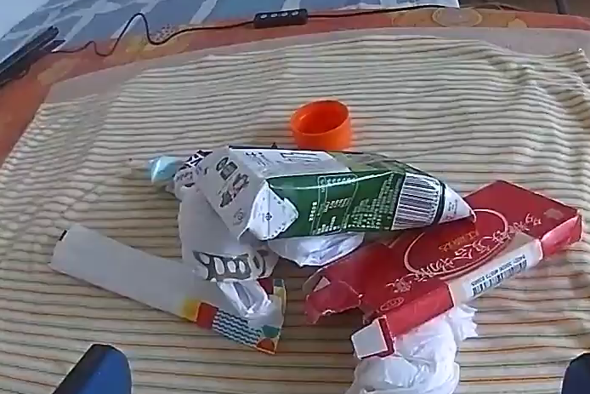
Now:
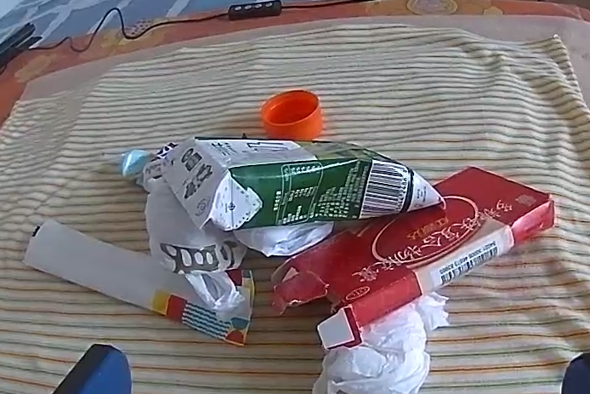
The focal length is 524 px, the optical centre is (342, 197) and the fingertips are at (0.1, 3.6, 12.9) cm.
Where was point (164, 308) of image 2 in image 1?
[194, 315]
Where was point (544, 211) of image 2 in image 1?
[572, 225]
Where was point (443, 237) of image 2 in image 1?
[474, 250]
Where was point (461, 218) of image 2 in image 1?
[491, 231]
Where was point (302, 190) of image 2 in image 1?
[336, 201]
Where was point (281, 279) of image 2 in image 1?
[313, 289]
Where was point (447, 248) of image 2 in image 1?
[478, 260]
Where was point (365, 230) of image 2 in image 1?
[397, 241]
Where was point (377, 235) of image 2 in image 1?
[408, 246]
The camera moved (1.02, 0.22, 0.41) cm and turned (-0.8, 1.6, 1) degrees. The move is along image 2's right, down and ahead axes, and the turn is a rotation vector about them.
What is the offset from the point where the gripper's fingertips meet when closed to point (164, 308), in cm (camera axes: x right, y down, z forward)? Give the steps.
In image 1: (194, 315)
Lens distortion: too large to triangulate
Depth by eye ≈ 29.7 cm
Right of the camera ≈ -10.7 cm
Down from the camera ≈ 6.6 cm
From the fingertips = (right, down, depth) − fingertips = (-10.7, 6.6, 29.7) − (0.1, 3.6, 12.9) = (-10.8, 3.0, 16.8) cm
Between the fingers? no
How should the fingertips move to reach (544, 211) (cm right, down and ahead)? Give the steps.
In image 1: (572, 225)
Lens distortion: too large to triangulate
Depth by eye ≈ 27.6 cm
Right of the camera ≈ 11.2 cm
Down from the camera ≈ 0.8 cm
From the fingertips = (right, down, depth) − fingertips = (11.2, 0.8, 27.6) − (0.1, 3.6, 12.9) = (11.1, -2.8, 14.7) cm
Between the fingers? no
